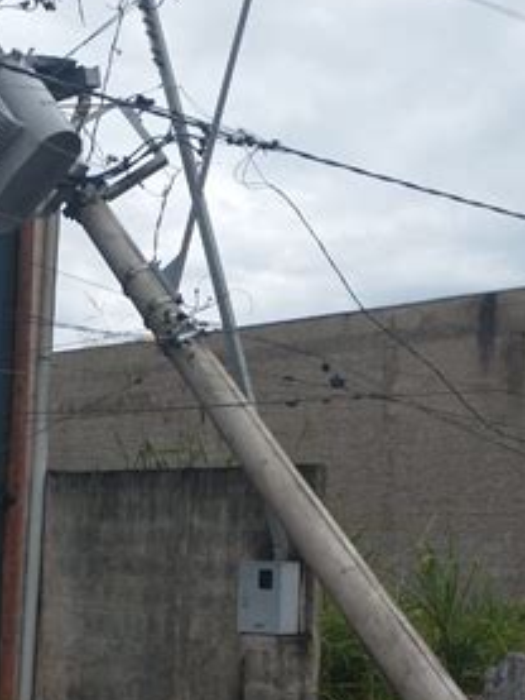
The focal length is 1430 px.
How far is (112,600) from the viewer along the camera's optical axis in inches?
433

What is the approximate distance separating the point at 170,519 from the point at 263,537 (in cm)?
101

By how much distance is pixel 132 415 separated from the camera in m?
26.5

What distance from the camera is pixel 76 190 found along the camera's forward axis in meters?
9.90

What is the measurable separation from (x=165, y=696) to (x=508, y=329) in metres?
12.9

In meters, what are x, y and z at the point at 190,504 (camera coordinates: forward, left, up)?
(10.58, 0.54, -1.14)

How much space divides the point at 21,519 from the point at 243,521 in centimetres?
232

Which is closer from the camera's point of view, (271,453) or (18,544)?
(271,453)

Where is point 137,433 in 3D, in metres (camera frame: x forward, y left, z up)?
(26.85, 2.35, -1.57)

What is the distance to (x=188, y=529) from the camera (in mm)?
10553

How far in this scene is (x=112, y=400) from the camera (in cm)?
2643

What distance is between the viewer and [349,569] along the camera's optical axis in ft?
29.3

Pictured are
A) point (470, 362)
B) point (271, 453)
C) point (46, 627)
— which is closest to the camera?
point (271, 453)

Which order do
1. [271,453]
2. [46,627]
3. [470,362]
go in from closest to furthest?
1. [271,453]
2. [46,627]
3. [470,362]

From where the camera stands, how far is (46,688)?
11.3 metres

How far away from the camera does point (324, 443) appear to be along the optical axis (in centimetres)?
2434

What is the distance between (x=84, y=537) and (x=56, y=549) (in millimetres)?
321

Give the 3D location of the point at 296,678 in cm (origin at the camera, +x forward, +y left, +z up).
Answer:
(949, -23, -221)

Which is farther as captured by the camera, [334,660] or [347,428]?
[347,428]

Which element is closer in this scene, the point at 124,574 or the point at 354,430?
the point at 124,574

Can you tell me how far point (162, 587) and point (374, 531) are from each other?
1286 centimetres

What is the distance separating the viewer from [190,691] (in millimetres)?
10272

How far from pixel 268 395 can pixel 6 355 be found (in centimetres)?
1362
